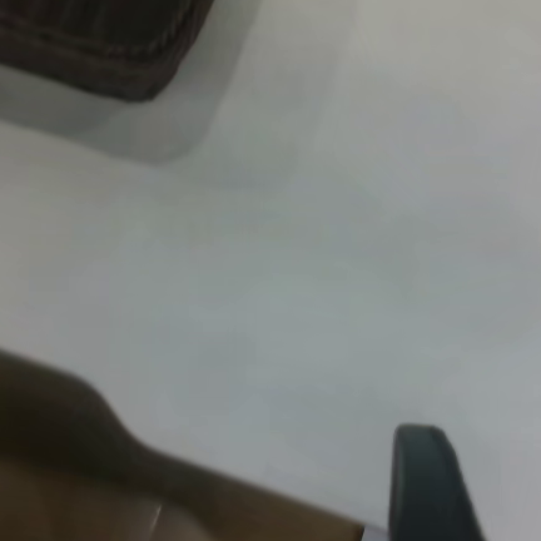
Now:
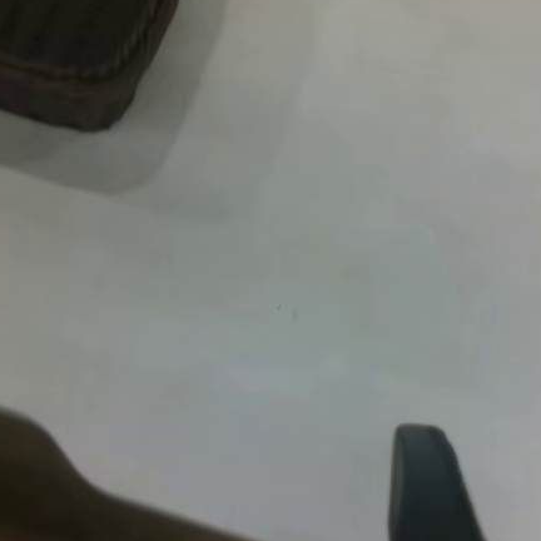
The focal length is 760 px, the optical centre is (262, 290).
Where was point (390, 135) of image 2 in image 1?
[428, 106]
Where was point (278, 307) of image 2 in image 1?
[314, 275]
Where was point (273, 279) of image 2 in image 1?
[310, 249]
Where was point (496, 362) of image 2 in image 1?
[524, 332]
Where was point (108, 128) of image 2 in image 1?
[153, 97]
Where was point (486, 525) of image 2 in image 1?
[508, 487]
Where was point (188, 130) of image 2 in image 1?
[230, 101]
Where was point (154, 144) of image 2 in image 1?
[197, 114]
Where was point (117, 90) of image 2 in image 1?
[163, 67]
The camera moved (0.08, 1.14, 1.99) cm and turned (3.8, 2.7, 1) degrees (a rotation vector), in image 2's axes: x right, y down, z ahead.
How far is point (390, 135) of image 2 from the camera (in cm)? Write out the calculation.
In image 1: (428, 106)
Lens distortion: small
Without the rotation = (428, 106) rotated by (-3.8, -2.7, -1) degrees = (386, 158)
Disparity in y = 158 - 135 = 23 px
Pixels from centre = 158 - 290 = -132 px
Depth = (focal length · move down - pixels from centre · move ahead) / disparity = (760 · 1.14 - (-132) · 1.99) / 23 = (866.4 - (-262.68)) / 23 = 1129.08 / 23 = 49.1 cm
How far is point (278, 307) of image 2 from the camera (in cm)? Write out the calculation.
In image 1: (314, 275)
Lens distortion: small
Without the rotation = (314, 275) rotated by (-3.8, -2.7, -1) degrees = (278, 325)
Disparity in y = 325 - 307 = 18 px
Pixels from centre = 325 - 290 = 35 px
Depth = (focal length · move down - pixels from centre · move ahead) / disparity = (760 · 1.14 - 35 · 1.99) / 18 = (866.4 - 69.65) / 18 = 796.75 / 18 = 44.3 cm
